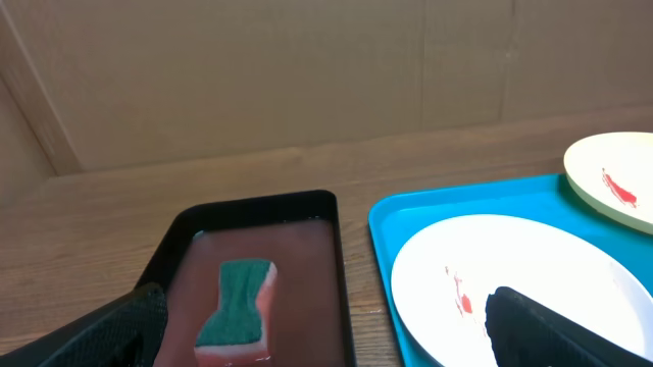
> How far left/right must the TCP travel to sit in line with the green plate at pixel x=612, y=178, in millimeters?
326 mm to the right
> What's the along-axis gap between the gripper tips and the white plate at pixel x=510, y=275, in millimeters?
157 mm
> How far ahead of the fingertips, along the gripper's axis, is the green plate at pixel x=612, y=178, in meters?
0.269 m
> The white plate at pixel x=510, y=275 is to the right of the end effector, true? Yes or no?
Yes
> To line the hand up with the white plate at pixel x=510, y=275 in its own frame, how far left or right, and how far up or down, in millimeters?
163 mm to the right, then 130 mm down
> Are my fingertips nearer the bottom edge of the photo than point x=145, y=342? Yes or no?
No
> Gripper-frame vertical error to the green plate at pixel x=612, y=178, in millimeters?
87 mm down
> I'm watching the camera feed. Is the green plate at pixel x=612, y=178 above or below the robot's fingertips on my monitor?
Above
